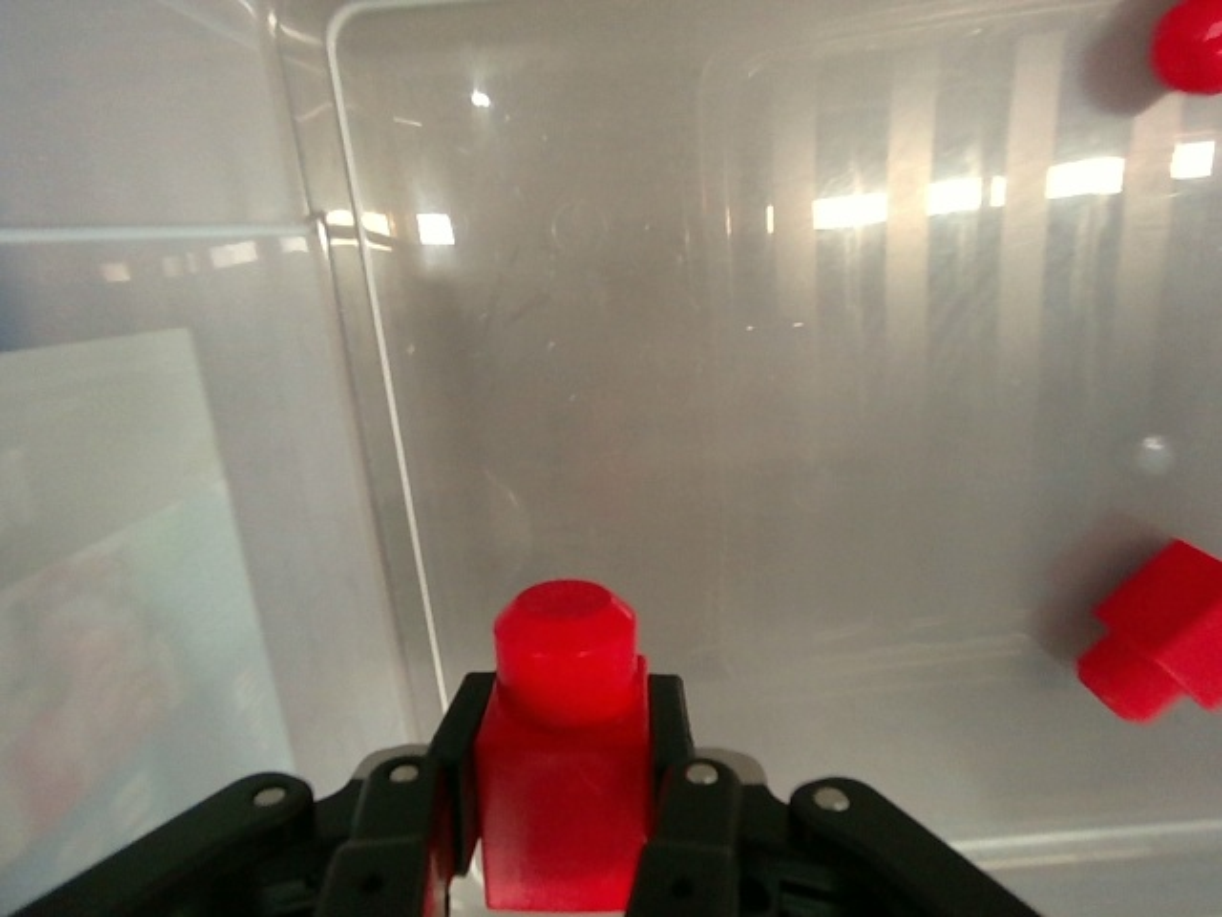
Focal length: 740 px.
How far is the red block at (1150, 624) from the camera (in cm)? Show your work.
Actual span ≈ 5.2 cm
Opposite edges: (1150, 562), (1150, 719)
Span in pixels = 719 - 562 = 157 px
Distance from the camera = focal length · actual span / span in pixels = 740 · 5.2 / 157 = 24.5 cm
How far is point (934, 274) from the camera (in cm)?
22.9
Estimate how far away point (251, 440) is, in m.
0.24
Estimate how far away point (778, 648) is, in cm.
26.3
